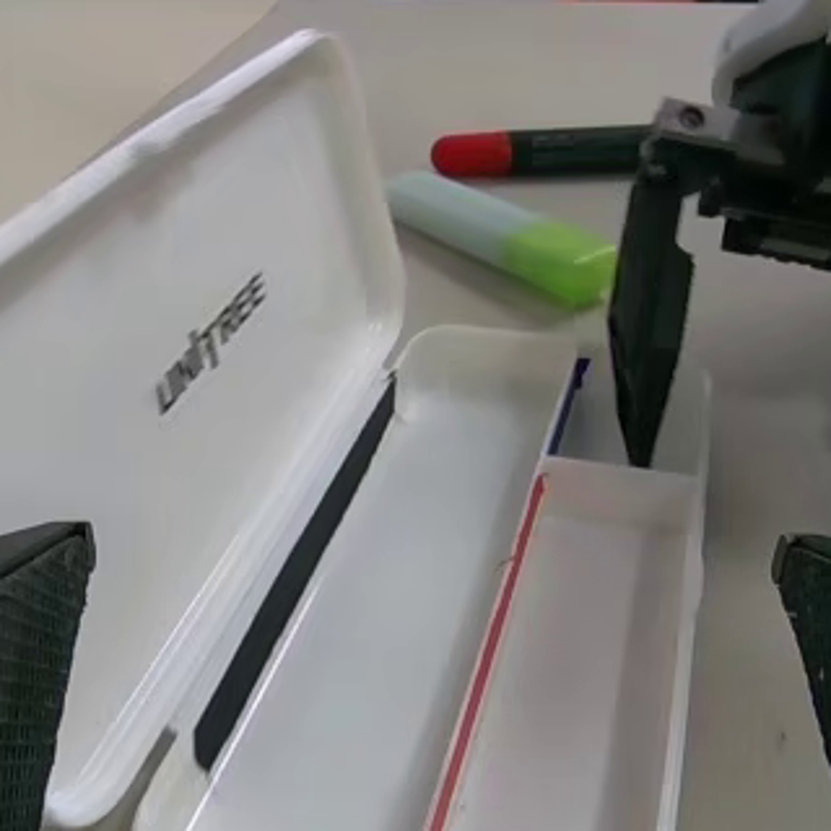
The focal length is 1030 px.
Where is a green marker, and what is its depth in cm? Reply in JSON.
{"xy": [554, 258], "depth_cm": 33.5}
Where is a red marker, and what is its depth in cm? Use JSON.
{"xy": [460, 162], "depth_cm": 42.8}
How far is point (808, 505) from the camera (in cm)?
24.4
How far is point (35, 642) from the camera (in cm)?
8.5
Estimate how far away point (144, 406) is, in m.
0.201
